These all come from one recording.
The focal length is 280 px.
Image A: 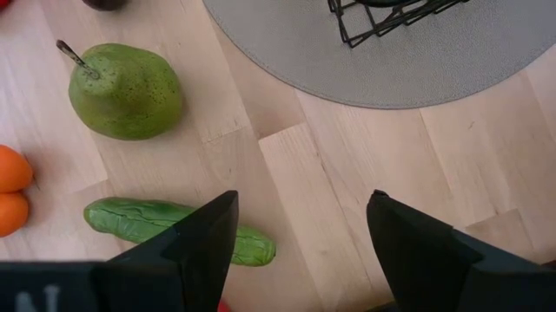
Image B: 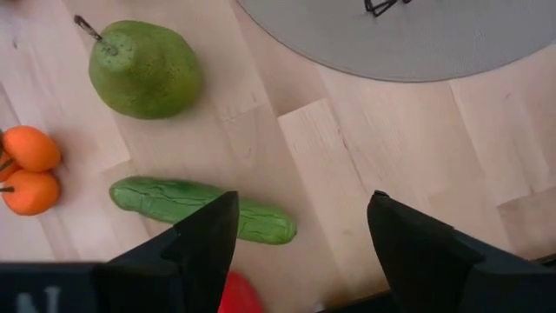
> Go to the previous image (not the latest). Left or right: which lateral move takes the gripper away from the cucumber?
right
